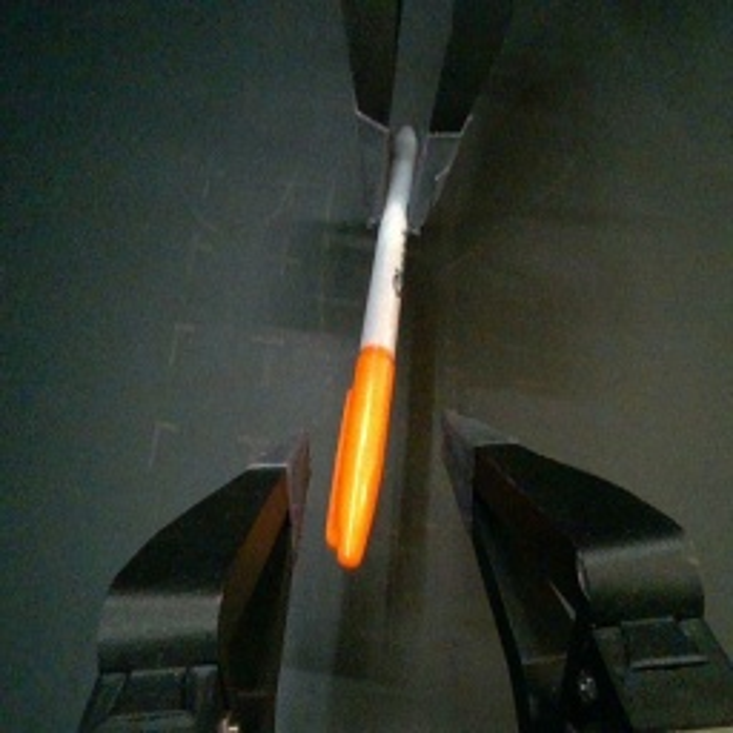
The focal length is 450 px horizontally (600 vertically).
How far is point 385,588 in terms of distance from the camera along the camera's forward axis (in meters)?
0.19

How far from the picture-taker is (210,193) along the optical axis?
0.773ft

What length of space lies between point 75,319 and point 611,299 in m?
0.27

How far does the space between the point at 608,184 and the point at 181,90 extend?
0.788ft

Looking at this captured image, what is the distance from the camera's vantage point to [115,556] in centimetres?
19.2

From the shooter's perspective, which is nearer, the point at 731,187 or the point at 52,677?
the point at 52,677

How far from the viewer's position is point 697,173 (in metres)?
0.24

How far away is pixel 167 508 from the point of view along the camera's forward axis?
19.7cm

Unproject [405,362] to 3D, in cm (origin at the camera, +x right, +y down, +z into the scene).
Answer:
(1.9, -0.3, 21.3)

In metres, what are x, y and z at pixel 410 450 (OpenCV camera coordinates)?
(0.020, 0.027, 0.203)

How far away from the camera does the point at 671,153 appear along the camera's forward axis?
0.25 metres

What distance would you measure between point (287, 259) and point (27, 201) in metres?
0.14

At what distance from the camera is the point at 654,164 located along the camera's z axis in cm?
24.4

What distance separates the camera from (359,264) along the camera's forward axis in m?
0.23

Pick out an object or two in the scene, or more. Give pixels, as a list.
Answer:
- bright orange cap [359, 459]

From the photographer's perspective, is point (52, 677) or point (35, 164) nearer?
point (52, 677)

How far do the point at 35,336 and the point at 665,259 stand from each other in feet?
1.04
